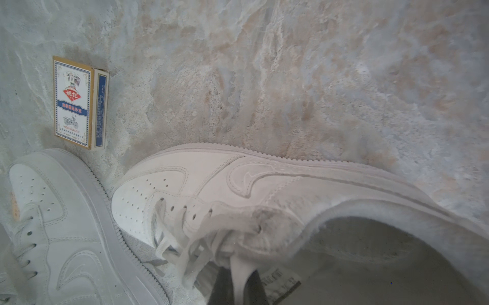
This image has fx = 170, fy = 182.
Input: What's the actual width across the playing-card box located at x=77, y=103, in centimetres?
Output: It's about 5.7 cm across.
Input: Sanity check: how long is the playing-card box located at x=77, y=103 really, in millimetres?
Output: 82 mm or so.
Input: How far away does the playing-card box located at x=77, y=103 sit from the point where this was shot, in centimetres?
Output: Approximately 18.5 cm.
